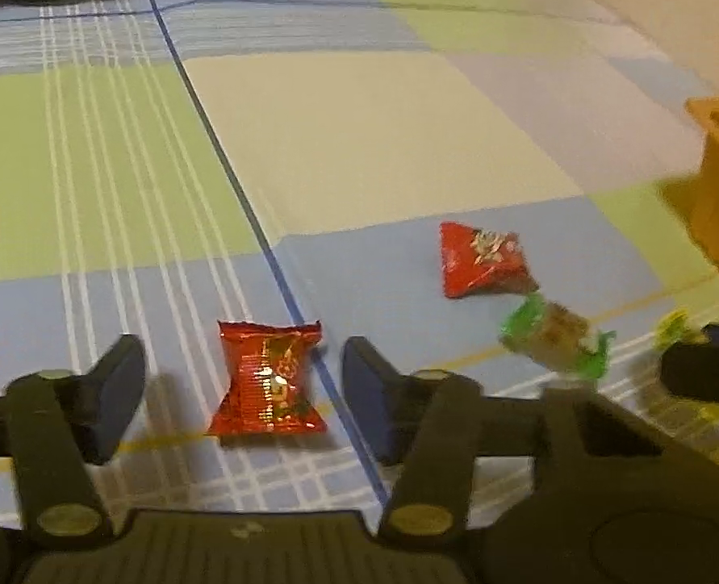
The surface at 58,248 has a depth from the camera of 19.8 cm.
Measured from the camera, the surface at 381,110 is 30.7 cm away.
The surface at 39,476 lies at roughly 6.7 cm from the camera.
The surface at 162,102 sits 27.2 cm from the camera.
